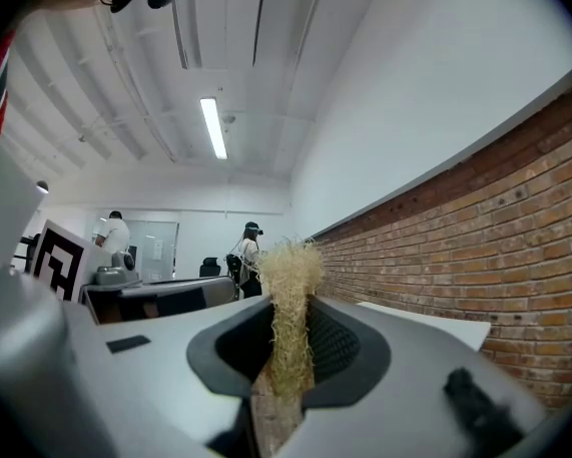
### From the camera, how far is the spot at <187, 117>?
~203 cm

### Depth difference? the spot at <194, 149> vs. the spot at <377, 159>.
~197 cm

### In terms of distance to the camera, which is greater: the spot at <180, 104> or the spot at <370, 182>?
the spot at <180, 104>

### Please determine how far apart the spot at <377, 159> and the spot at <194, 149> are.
~355 cm

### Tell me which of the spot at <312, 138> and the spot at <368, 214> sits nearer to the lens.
the spot at <368, 214>

